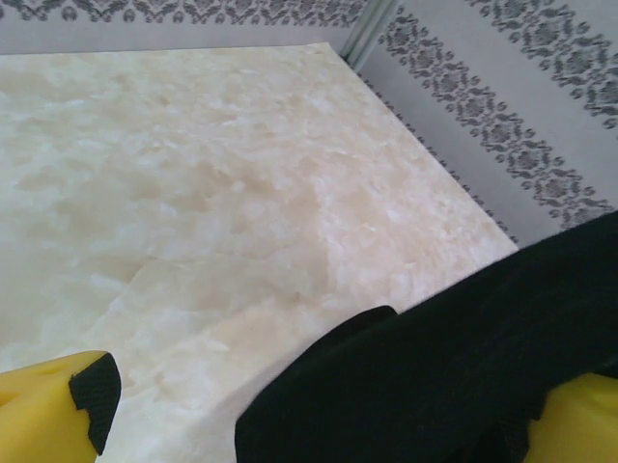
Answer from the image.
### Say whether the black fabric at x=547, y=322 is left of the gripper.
no

